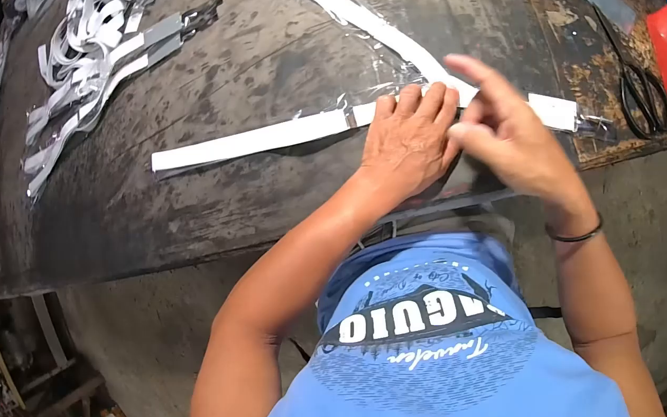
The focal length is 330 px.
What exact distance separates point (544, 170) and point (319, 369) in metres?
0.248

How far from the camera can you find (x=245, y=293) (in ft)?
1.023

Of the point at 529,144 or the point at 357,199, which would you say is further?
the point at 357,199

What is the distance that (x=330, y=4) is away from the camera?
38.6 cm

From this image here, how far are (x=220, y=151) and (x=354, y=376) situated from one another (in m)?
0.327

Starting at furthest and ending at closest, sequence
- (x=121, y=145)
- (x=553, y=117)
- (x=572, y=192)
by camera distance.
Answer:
(x=121, y=145)
(x=553, y=117)
(x=572, y=192)

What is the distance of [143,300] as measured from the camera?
1.443 m

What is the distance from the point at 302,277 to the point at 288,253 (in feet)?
0.093

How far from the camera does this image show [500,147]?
23.8 cm

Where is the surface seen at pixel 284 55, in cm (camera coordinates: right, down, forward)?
(-7.3, -20.7, 40.8)

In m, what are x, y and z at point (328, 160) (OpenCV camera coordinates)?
(-0.007, -0.061, 0.406)

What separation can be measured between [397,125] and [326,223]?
12.9cm

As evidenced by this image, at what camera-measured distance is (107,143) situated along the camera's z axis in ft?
1.595

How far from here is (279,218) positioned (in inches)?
16.48

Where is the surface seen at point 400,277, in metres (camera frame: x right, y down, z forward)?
(0.073, 0.076, 0.346)

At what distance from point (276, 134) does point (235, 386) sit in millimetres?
296

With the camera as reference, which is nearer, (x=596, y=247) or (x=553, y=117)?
(x=596, y=247)

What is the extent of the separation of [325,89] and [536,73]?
0.282m

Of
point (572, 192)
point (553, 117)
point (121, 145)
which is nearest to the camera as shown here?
point (572, 192)

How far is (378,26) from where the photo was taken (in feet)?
1.236

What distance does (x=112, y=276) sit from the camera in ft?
1.650

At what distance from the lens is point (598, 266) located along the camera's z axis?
227mm

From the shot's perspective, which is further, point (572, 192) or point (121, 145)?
point (121, 145)
